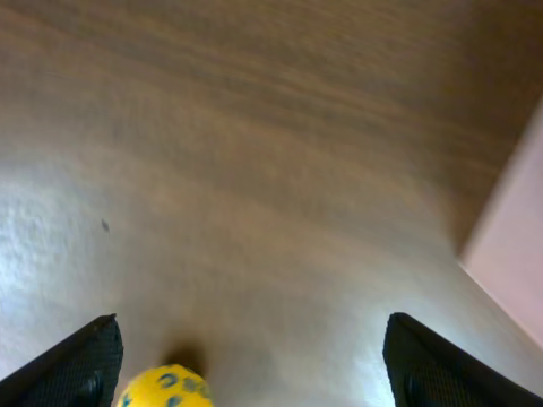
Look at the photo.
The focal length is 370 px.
Q1. how far away is the surface at <156, 347> from the camera in this shot
[m]
A1. 0.265

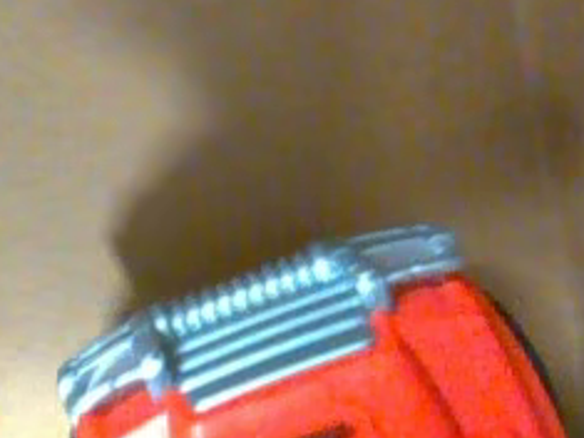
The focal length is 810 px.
Q2. how far away is the surface at <269, 332> from the camera in this shot
[m]
A2. 0.097

